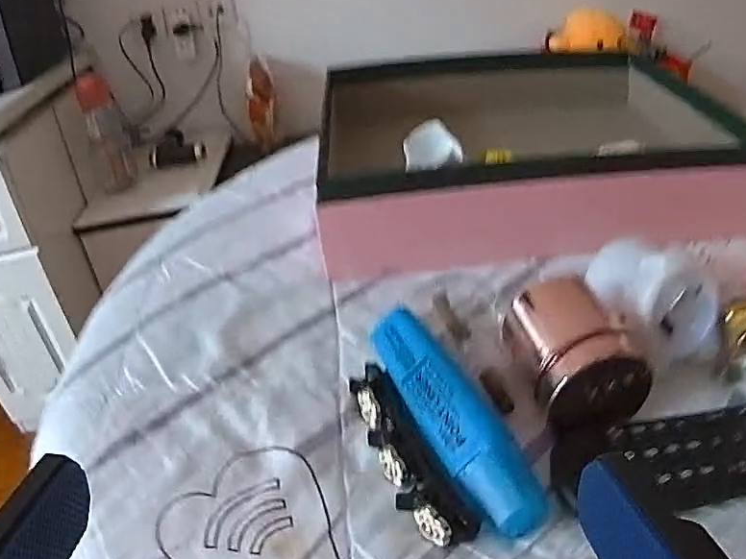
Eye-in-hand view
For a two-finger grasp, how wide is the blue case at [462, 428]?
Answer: about 1.0 inches
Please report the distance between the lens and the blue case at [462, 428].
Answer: about 7.7 inches
